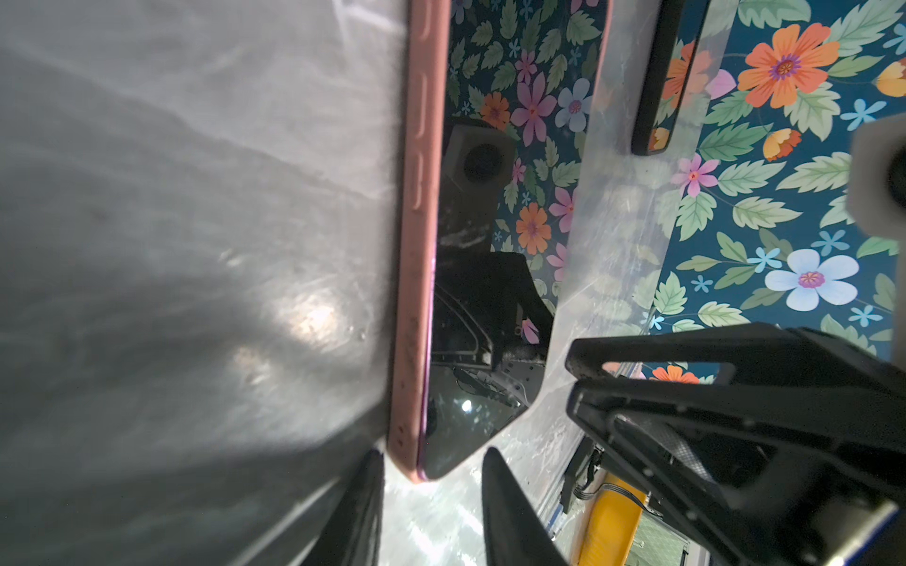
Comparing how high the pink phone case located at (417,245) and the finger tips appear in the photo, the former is higher.
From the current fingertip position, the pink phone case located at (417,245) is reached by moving 0.003 metres left, 0.062 metres up and 0.009 metres forward.
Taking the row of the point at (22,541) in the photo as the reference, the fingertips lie above it.
